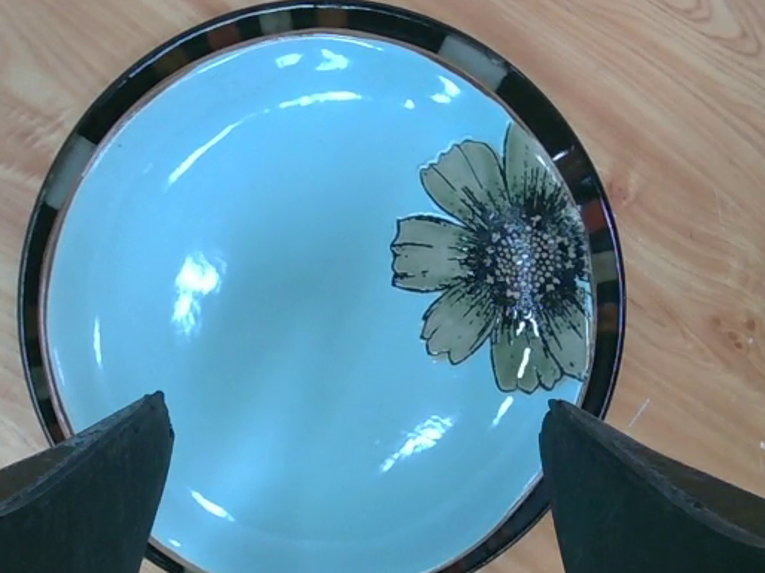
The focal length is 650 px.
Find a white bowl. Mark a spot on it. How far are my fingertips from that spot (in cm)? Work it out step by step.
Where the fingertips would meet: pixel (355, 413), depth ≈ 14.9 cm
White bowl: pixel (320, 250), depth ≈ 24.1 cm
Ahead = object depth − fingertip depth = 24.1 − 14.9 = 9.2 cm
Right of the fingertips ≈ -1.4 cm
Down from the fingertips ≈ -5.0 cm
Distance = √(ahead² + right² + down²) = √(9.2² + (-1.4)² + (-5.0)²) = 10.6 cm
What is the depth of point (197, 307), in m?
0.234
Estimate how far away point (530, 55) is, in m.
0.268
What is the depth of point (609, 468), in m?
0.110
